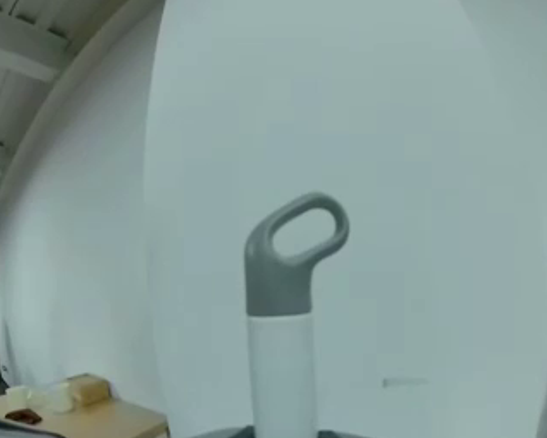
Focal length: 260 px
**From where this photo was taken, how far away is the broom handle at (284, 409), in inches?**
2.6 inches

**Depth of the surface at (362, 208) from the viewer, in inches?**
10.5 inches

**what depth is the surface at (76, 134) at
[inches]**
53.5 inches

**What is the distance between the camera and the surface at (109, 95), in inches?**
48.6 inches

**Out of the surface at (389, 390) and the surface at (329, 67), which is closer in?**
the surface at (389, 390)

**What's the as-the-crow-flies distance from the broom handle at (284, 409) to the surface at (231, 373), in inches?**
11.0 inches

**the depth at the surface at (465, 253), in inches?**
8.2 inches

